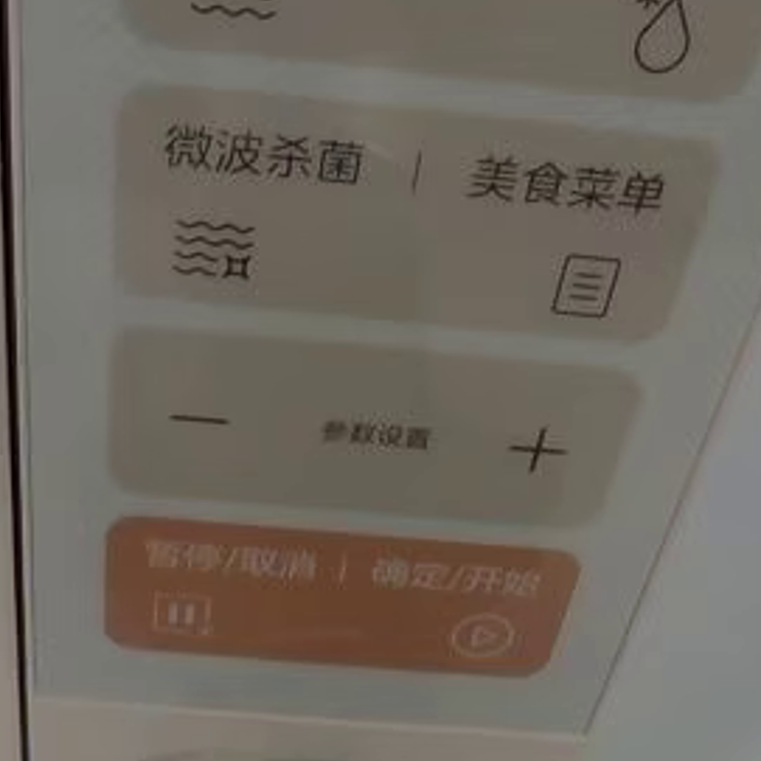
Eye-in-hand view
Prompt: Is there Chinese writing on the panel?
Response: Yes, the panel has Chinese writing on it.

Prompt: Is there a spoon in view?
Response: No, there is no spoon in view.

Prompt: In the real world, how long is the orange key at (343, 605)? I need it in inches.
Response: 2.3 in.

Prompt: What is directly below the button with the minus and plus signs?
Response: The orange button

